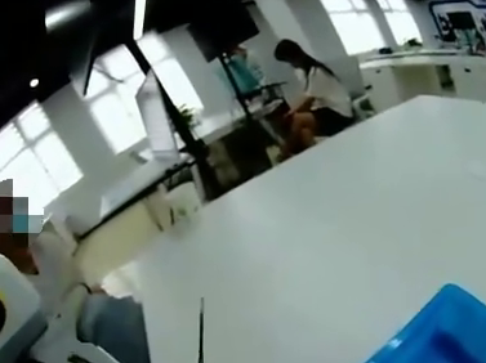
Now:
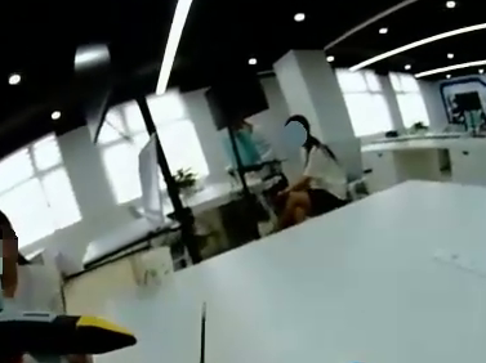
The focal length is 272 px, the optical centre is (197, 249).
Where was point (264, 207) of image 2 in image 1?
[269, 132]
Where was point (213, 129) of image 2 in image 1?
[203, 61]
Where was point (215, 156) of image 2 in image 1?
[209, 88]
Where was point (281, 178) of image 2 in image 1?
[282, 101]
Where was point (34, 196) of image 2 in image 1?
[29, 166]
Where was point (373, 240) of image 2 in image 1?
[404, 154]
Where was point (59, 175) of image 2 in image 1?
[51, 140]
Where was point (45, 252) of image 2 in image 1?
[53, 218]
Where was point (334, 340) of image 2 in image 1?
[400, 260]
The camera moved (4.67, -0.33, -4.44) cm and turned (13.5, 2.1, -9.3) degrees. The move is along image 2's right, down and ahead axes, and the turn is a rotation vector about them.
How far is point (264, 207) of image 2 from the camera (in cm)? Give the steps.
In image 1: (269, 132)
Lens distortion: too large to triangulate
Depth ≈ 224.4 cm
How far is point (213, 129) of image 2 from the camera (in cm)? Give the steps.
In image 1: (203, 61)
Lens distortion: too large to triangulate
Depth ≈ 426.3 cm
